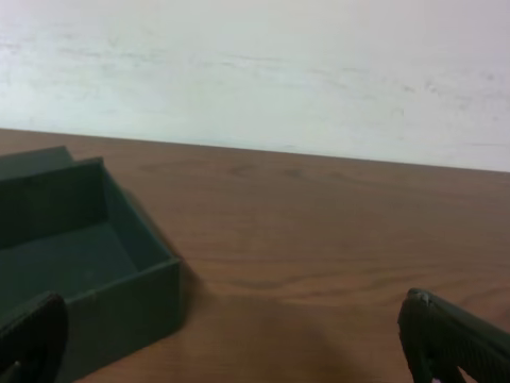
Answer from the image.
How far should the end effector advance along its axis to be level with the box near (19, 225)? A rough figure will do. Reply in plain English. In the gripper's forward direction, the gap from the tips to the box near (19, 225) measures 23 cm.
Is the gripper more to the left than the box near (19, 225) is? nope
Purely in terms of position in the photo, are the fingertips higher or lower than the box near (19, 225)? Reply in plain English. In the photo, the fingertips appear lower than the box near (19, 225).
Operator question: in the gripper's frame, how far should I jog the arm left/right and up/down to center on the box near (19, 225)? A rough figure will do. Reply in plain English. The sideways and vertical offset from the gripper's axis to the box near (19, 225) is 21 cm to the left and 10 cm down.
